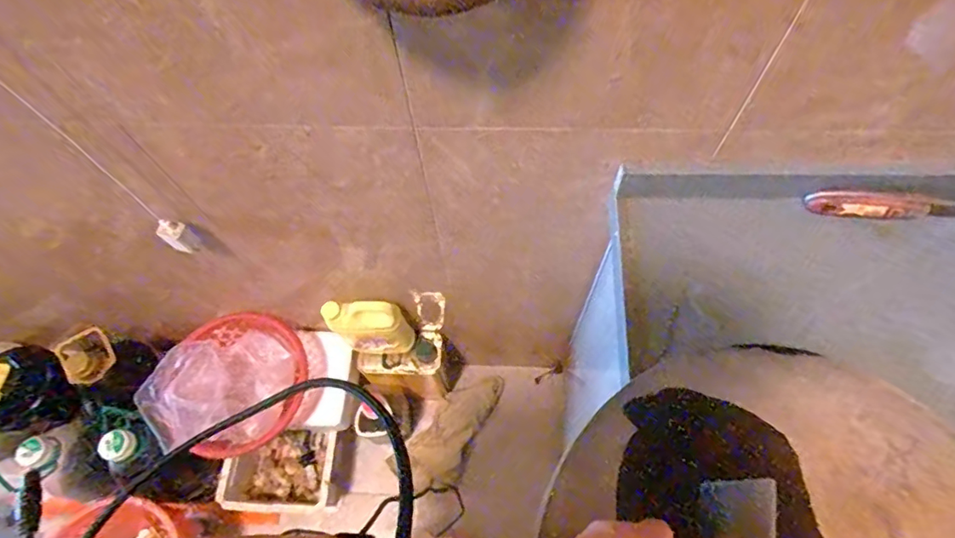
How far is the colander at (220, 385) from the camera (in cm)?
105.9
